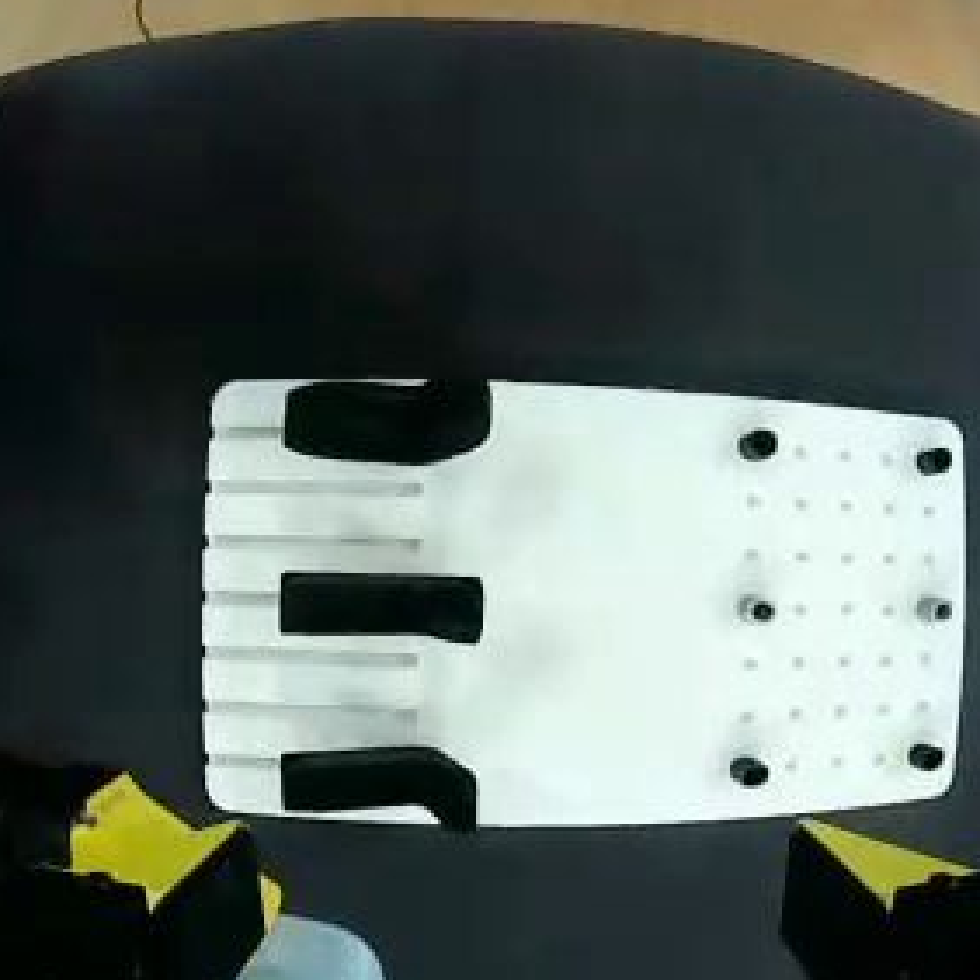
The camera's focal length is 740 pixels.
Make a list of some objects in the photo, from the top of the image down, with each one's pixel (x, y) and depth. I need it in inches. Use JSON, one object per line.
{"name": "black plastic part", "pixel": [432, 422], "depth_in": 8.7}
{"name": "white pegboard", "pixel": [700, 606], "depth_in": 10.3}
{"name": "black plastic part", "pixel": [450, 609], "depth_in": 8.8}
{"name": "black plastic part", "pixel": [370, 776], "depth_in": 8.9}

